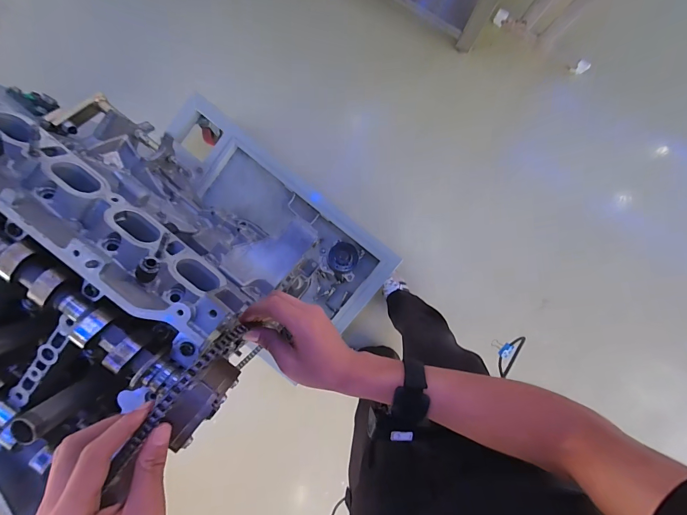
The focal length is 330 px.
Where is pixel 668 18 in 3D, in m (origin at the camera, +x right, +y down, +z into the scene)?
(0.902, -0.663, 0.915)

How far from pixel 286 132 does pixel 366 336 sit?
4.146 feet

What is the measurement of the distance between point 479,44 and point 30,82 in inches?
70.67

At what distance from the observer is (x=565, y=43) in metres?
1.13

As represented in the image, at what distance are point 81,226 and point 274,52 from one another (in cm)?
166.6

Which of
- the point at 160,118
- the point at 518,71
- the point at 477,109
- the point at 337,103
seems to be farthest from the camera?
the point at 337,103

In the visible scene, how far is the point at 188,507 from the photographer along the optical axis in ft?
5.07

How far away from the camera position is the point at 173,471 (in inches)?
60.52

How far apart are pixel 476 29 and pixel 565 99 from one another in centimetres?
47.6

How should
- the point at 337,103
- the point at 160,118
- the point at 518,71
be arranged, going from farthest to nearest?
the point at 337,103 > the point at 160,118 > the point at 518,71

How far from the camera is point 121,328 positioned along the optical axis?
29.3 cm

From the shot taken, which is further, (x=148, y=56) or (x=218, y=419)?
(x=218, y=419)

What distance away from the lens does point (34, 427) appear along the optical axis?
0.882 ft

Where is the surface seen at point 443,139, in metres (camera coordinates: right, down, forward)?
(0.489, -0.576, 1.607)

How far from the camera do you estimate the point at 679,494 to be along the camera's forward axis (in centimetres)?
21.6

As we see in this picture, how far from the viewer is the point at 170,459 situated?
154.0cm

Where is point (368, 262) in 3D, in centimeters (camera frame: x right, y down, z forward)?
(8.6, 1.8, 115.2)

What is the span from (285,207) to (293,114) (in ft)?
3.04

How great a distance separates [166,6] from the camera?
1.42 m

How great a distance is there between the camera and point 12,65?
1.31 metres

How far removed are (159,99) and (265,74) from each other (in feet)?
1.75

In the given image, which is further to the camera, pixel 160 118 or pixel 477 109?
pixel 160 118

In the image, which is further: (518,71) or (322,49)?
(322,49)
